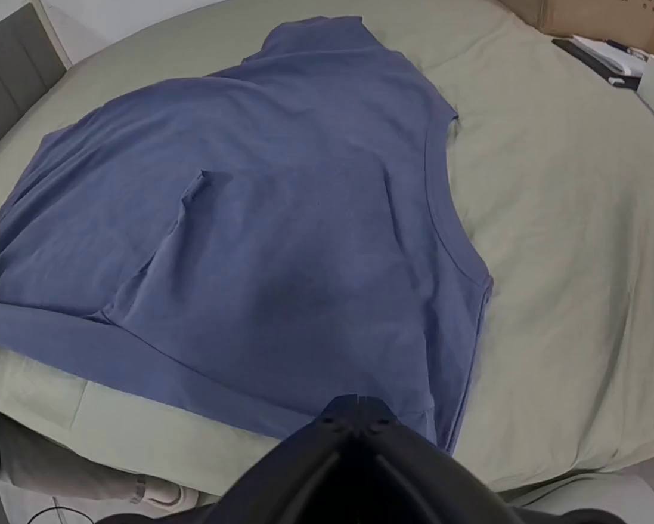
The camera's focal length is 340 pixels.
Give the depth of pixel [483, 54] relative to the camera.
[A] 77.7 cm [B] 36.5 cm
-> [B] 36.5 cm
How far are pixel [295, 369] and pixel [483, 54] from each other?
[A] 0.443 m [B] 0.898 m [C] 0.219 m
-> [A] 0.443 m
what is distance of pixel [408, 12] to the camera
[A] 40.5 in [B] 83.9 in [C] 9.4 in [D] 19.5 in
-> [D] 19.5 in
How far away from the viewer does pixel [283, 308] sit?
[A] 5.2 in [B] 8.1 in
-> [B] 8.1 in
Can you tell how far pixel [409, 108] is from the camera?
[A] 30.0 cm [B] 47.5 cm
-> [A] 30.0 cm
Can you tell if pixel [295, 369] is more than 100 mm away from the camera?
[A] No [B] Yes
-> [B] Yes
